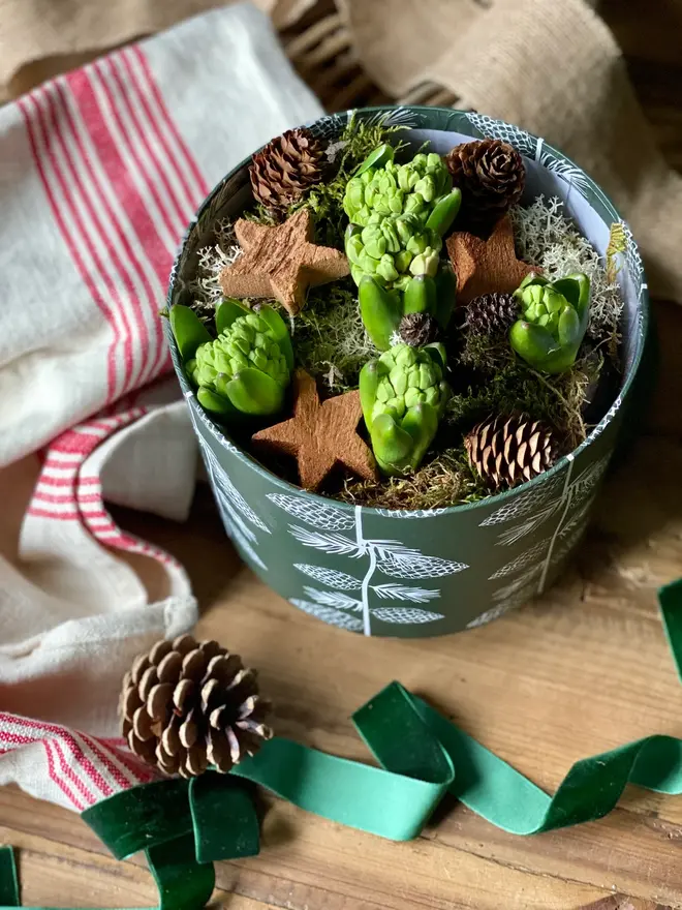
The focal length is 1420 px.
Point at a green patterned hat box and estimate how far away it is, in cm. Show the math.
Pixel: (431, 541)
Opposite edges: (361, 632), (526, 135)
Size in the image = √((526 − 361)² + (632 − 135)²) = 524 px
Actual size ≈ 24.3 cm
Distance = focal length × actual size ÷ size in the image = 1420 × 24.3 ÷ 524 = 65.9 cm
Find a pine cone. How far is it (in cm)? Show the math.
Pixel: (191, 707)
Opposite edges: (123, 685), (271, 734)
Size in the image = √((271 − 123)² + (734 − 685)²) = 156 px
Actual size ≈ 7.6 cm
Distance = focal length × actual size ÷ size in the image = 1420 × 7.6 ÷ 156 = 69.2 cm
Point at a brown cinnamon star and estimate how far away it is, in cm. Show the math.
Pixel: (281, 262)
Opposite edges: (222, 270), (344, 255)
Size in the image = √((344 − 222)² + (270 − 255)²) = 123 px
Actual size ≈ 5.6 cm
Distance = focal length × actual size ÷ size in the image = 1420 × 5.6 ÷ 123 = 64.7 cm
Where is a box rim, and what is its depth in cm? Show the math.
Pixel: (437, 510)
Opposite edges: (168, 336), (648, 328)
Size in the image = √((648 − 168)² + (336 − 328)²) = 480 px
Actual size ≈ 20.7 cm
Distance = focal length × actual size ÷ size in the image = 1420 × 20.7 ÷ 480 = 61.2 cm
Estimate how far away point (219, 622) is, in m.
0.764
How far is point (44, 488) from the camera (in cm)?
75.5
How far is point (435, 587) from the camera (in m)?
0.670
